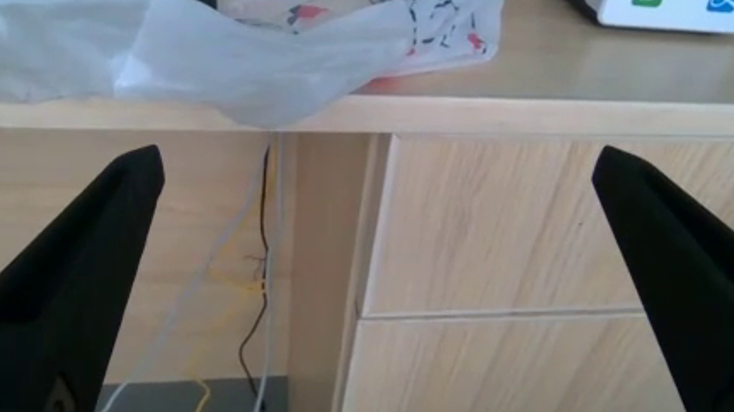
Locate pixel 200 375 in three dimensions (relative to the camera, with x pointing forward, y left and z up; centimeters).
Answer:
(108.1, 33.0, -33.3)

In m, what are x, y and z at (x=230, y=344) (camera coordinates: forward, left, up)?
(1.028, 0.256, -0.259)

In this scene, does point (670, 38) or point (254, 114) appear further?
point (670, 38)

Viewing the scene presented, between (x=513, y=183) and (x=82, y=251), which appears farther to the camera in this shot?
(x=513, y=183)

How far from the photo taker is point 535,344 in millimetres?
387

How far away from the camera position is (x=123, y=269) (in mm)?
104

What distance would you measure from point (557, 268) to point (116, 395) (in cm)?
97.0

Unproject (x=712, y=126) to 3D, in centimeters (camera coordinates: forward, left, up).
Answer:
(27.8, -17.0, 3.9)

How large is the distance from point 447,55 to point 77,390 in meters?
0.206

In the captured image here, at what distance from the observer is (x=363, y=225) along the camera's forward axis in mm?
306

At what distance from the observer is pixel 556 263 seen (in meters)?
0.336

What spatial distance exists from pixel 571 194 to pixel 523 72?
7.3cm

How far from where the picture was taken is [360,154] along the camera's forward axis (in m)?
0.296

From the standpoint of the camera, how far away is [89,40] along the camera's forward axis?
13.7cm

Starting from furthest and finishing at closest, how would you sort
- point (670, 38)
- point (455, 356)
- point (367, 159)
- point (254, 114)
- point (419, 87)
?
1. point (455, 356)
2. point (670, 38)
3. point (367, 159)
4. point (419, 87)
5. point (254, 114)

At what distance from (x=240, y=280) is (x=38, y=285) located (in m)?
0.862

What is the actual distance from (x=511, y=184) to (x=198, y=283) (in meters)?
0.734

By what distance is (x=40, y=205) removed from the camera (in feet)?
2.581

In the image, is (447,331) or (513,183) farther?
(447,331)

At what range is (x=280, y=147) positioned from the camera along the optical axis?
29.73 inches

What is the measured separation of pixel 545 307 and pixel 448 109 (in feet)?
0.588

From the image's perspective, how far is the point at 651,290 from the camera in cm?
11.0

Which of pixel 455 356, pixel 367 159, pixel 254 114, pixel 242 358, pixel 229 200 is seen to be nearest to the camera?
pixel 254 114
